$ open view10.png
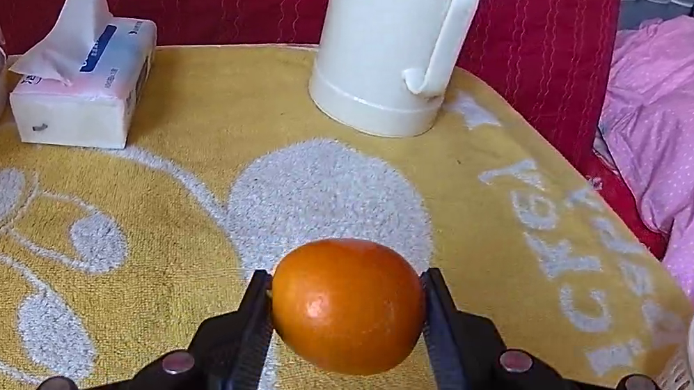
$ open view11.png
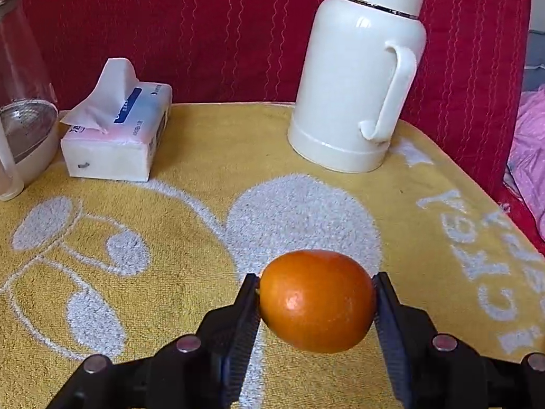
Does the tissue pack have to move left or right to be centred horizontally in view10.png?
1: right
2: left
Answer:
1
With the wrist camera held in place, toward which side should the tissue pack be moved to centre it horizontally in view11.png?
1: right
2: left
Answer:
1
